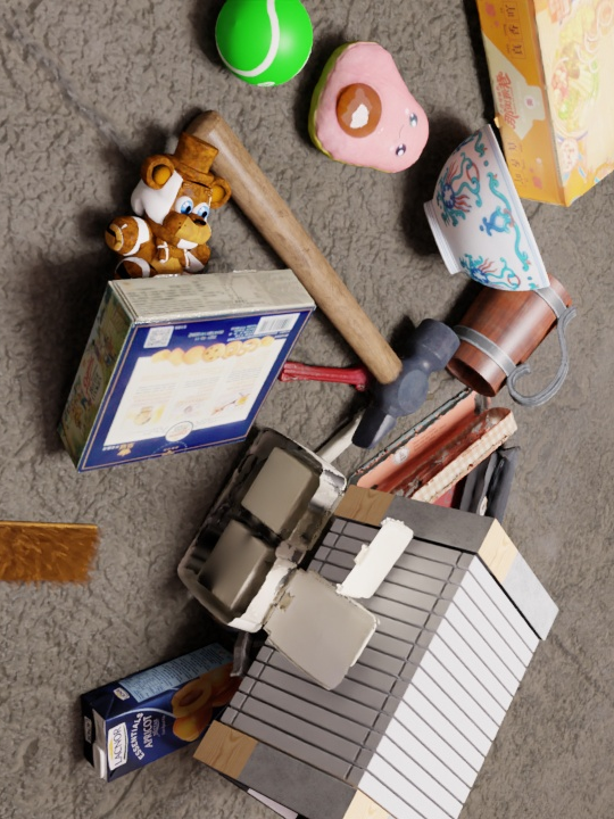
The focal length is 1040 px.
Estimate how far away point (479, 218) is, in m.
0.846
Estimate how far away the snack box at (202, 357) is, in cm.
71.8
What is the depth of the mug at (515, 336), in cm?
95.7
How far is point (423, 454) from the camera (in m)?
0.949
